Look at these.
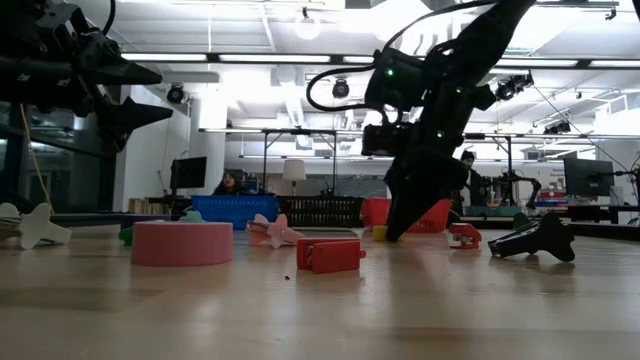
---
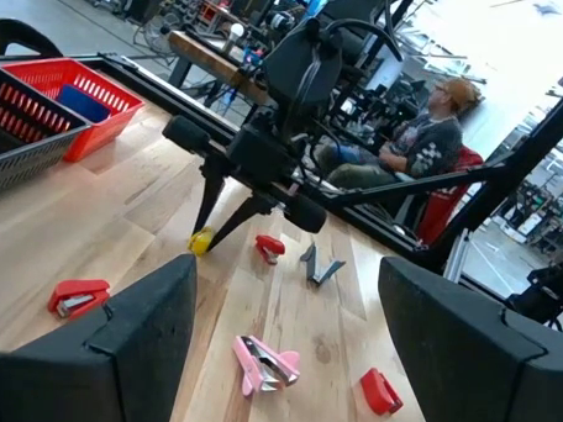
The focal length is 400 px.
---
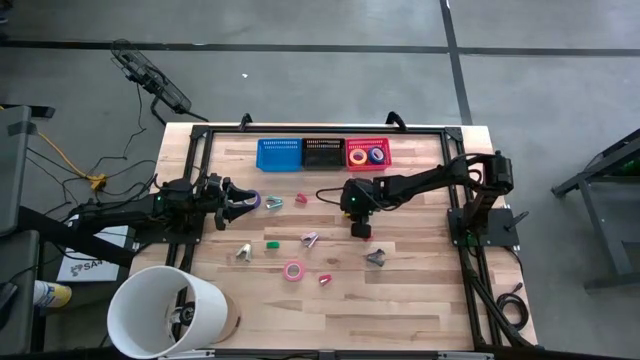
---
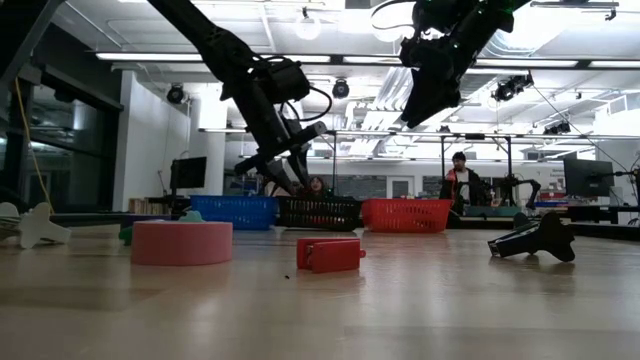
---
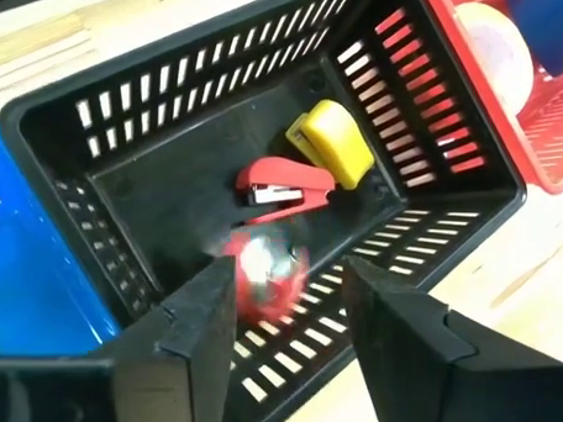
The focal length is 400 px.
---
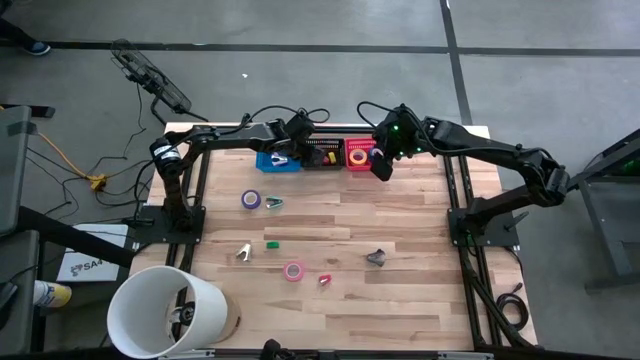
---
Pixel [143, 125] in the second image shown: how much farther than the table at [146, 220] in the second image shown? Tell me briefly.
Around 20.7 cm, I think.
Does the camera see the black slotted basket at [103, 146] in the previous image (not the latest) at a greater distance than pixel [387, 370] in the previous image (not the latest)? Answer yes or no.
Yes
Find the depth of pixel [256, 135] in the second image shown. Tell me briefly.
Depth: 38.9 cm.
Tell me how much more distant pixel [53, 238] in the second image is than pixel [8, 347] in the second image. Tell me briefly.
Just about 9.1 cm.
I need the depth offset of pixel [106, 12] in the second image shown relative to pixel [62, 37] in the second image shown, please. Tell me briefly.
I'd say 111.3 cm.
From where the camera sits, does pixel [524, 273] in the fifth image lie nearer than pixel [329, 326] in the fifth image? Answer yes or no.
No
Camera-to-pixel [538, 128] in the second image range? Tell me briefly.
About 71.4 cm.
